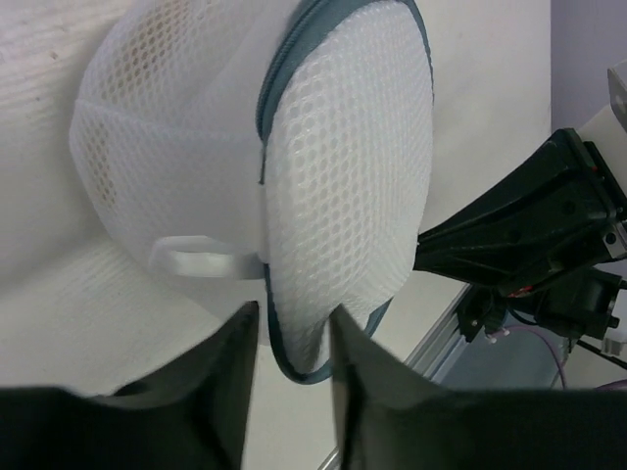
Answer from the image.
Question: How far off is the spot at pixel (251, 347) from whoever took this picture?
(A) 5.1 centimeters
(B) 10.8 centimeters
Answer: B

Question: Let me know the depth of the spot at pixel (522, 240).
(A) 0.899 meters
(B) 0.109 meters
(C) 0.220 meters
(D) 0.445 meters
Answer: C

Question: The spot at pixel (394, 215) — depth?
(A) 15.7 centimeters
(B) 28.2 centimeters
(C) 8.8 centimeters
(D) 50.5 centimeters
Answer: A

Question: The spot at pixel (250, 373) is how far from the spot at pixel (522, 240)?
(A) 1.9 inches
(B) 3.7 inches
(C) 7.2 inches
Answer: C

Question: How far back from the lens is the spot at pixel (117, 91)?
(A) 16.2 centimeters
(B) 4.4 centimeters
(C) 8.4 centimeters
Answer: A

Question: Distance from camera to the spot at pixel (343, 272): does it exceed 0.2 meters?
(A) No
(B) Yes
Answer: A

